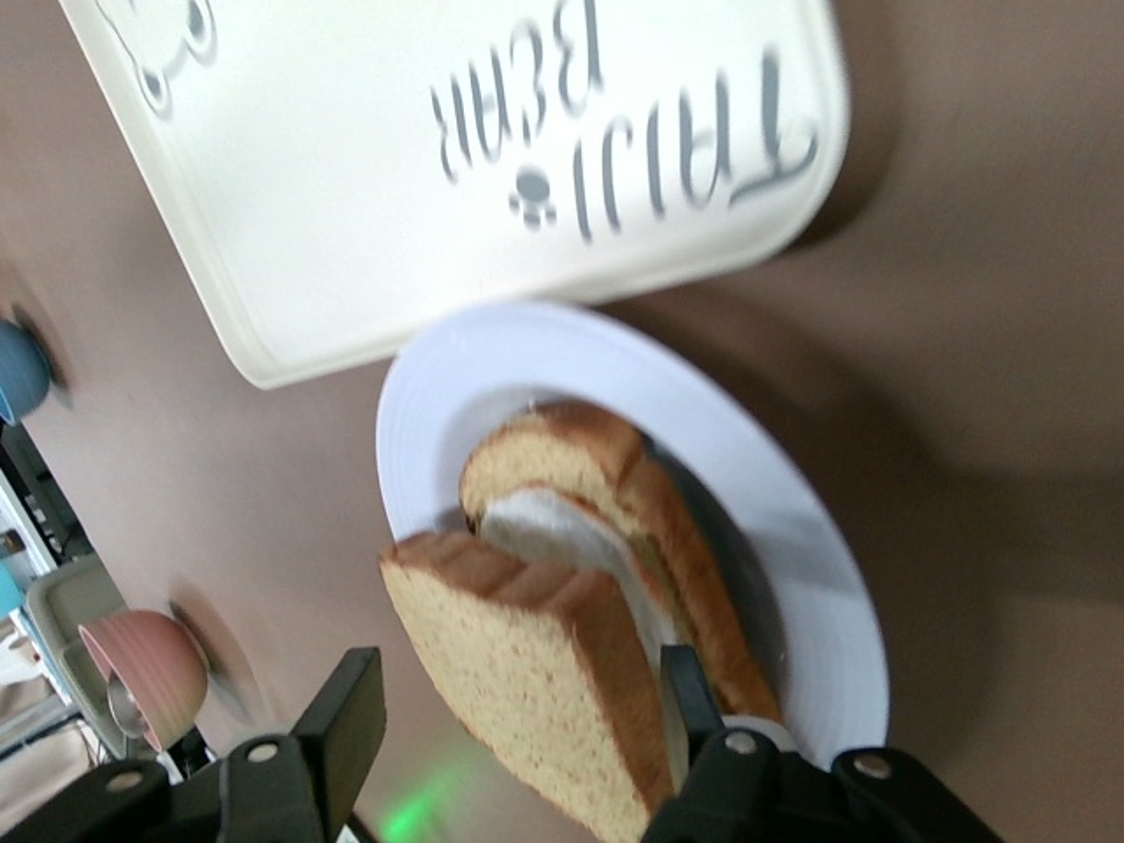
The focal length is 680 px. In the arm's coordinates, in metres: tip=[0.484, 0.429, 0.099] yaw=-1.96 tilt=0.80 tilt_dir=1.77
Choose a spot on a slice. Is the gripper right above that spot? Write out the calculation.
Slice: at (529, 648)
Where the gripper would land: (578, 619)
Error right in the picture ≈ -0.015 m
Error up in the picture ≈ -0.019 m
Picture right, in the arm's axes = (cos(yaw), sin(yaw)) = (cos(-1.96), sin(-1.96)) = (-0.379, -0.925)
Picture up, in the arm's axes = (-sin(yaw), cos(yaw)) = (0.925, -0.379)
Move = error right × picture right + error up × picture up = -0.015 × (-0.379, -0.925) + (-0.019) × (0.925, -0.379) = (-0.012, 0.021) m
Target = tip + move = (0.484, 0.429) + (-0.012, 0.021) = (0.472, 0.450) m
Distance to move = √((-0.012)² + 0.021²) = 0.024 m
Lined up (within 0.02 m)? 0.024 ≥ 0.02, so no
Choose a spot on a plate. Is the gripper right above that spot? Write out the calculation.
Plate: at (489, 360)
Where the gripper would land: (578, 619)
Error right in the picture ≈ -0.076 m
Error up in the picture ≈ 0.036 m
Picture right, in the arm's axes = (cos(yaw), sin(yaw)) = (cos(-1.96), sin(-1.96)) = (-0.379, -0.925)
Picture up, in the arm's axes = (-sin(yaw), cos(yaw)) = (0.925, -0.379)
Move = error right × picture right + error up × picture up = -0.076 × (-0.379, -0.925) + 0.036 × (0.925, -0.379) = (0.062, 0.057) m
Target = tip + move = (0.484, 0.429) + (0.062, 0.057) = (0.546, 0.486) m
Distance to move = √(0.062² + 0.057²) = 0.084 m
Lined up (within 0.02 m)? 0.084 ≥ 0.02, so no
